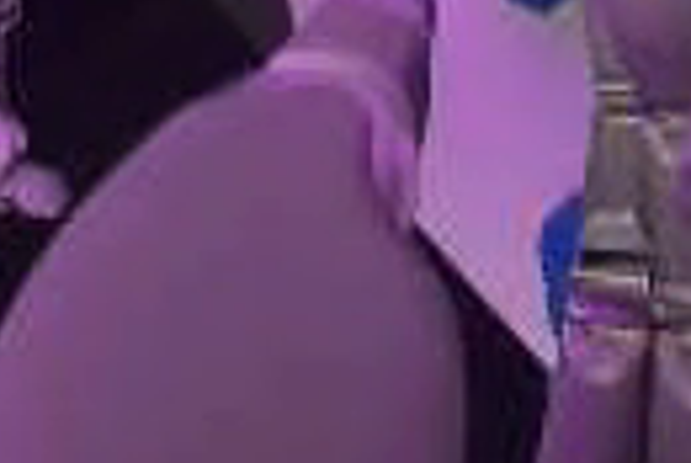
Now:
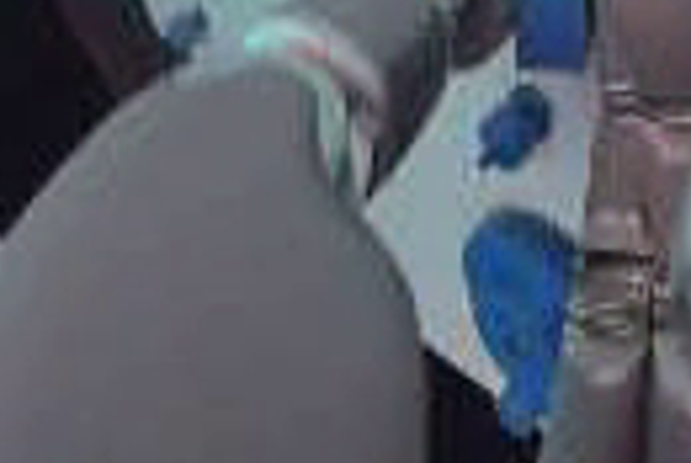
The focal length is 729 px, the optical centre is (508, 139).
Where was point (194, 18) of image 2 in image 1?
out of view
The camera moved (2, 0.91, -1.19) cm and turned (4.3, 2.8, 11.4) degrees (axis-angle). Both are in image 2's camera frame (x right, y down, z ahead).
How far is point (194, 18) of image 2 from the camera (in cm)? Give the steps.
Match in image 1: out of view, so can't triangulate
Depth ≈ 28.5 cm
